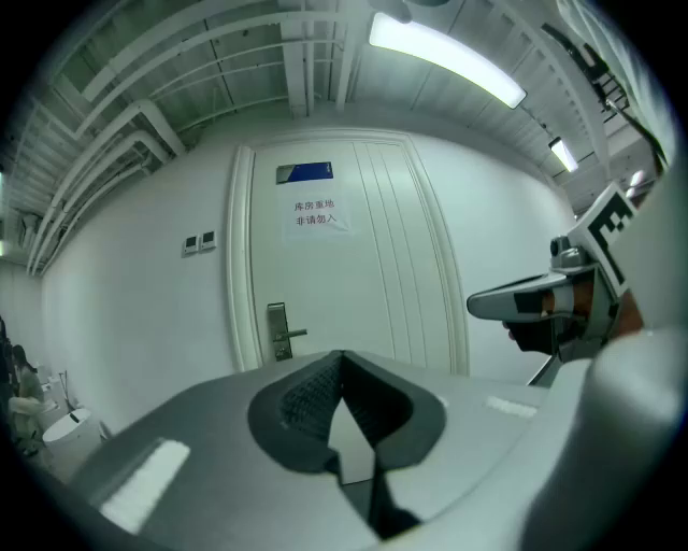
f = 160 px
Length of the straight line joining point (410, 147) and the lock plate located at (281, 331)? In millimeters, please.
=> 1225
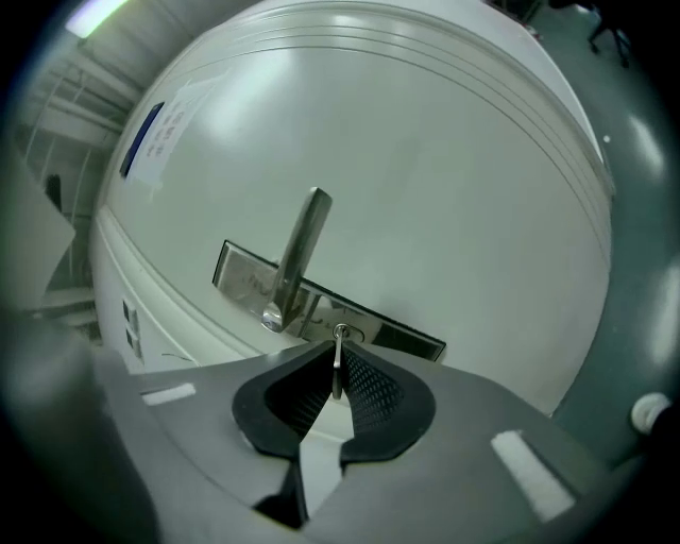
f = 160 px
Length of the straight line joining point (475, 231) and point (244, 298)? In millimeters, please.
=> 311
